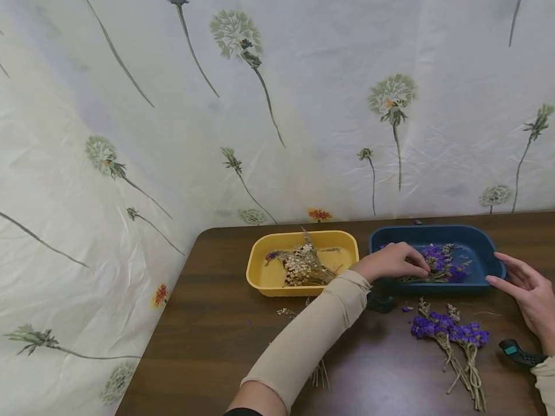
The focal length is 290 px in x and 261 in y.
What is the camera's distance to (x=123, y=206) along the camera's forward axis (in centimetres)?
61.3

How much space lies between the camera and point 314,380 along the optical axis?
1.597 ft

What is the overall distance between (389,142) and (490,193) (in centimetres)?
30.4

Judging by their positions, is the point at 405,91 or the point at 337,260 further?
the point at 337,260

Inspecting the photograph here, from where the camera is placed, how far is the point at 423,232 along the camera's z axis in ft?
2.135

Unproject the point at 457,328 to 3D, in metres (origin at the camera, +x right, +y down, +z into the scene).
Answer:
(0.316, 0.236, 0.481)

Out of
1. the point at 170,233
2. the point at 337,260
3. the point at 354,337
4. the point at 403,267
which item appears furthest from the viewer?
the point at 170,233

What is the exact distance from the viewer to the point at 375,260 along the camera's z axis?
0.474 metres

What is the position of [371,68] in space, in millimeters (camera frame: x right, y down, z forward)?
(157, -258, 469)

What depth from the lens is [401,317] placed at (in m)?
0.538

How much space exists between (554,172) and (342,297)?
0.571m

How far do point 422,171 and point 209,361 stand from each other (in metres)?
0.613

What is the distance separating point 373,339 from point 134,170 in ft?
2.048

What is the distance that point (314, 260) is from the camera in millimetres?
616

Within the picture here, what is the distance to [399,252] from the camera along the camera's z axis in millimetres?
492

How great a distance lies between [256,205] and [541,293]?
60.7 cm

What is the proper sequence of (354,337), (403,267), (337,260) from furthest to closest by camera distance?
1. (337,260)
2. (354,337)
3. (403,267)

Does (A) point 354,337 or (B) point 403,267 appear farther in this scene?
(A) point 354,337

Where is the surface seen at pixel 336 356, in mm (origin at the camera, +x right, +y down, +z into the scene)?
(106, 297, 509)

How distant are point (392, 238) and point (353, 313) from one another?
315 mm

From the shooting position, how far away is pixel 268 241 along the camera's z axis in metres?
0.706

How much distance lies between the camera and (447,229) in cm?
61.9
